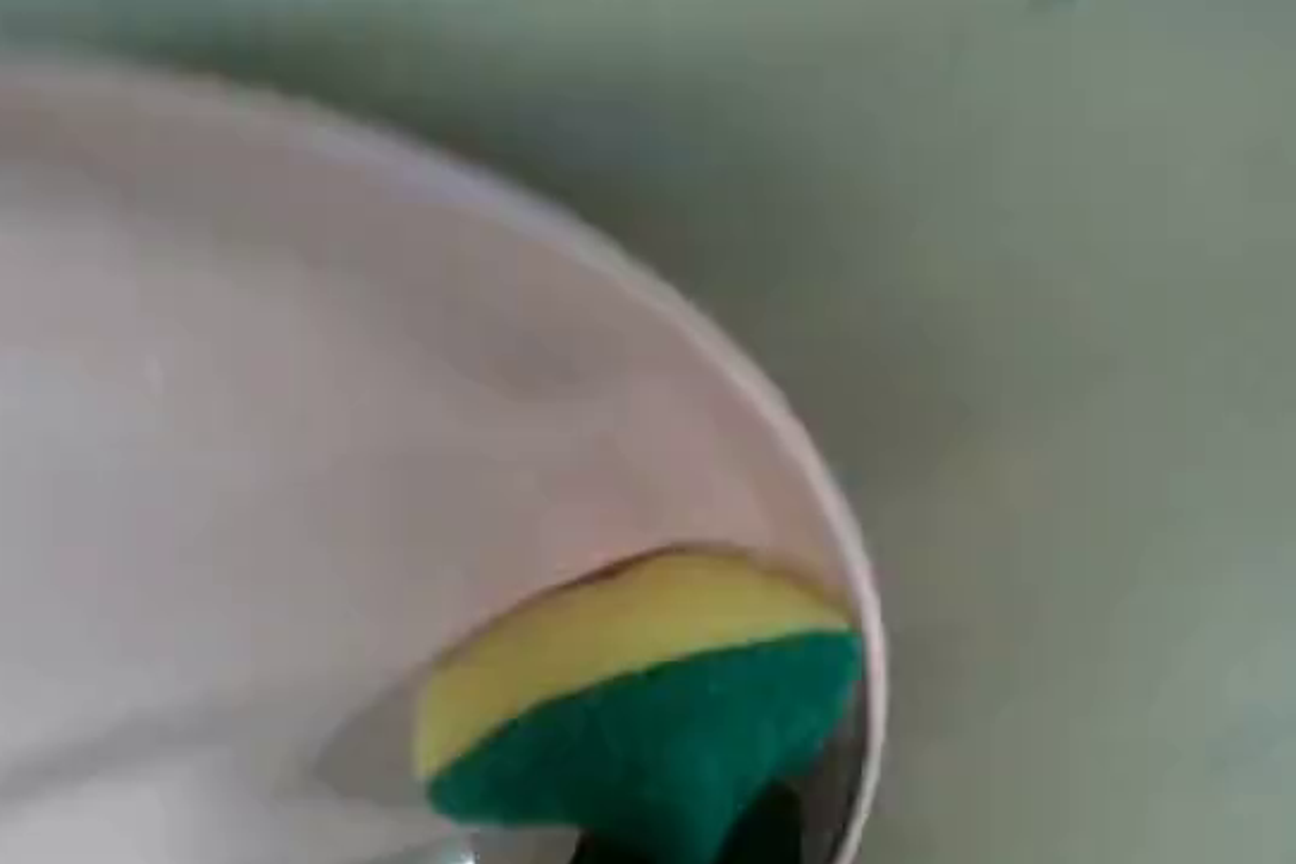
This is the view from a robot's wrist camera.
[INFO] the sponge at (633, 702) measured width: 0.06 metres
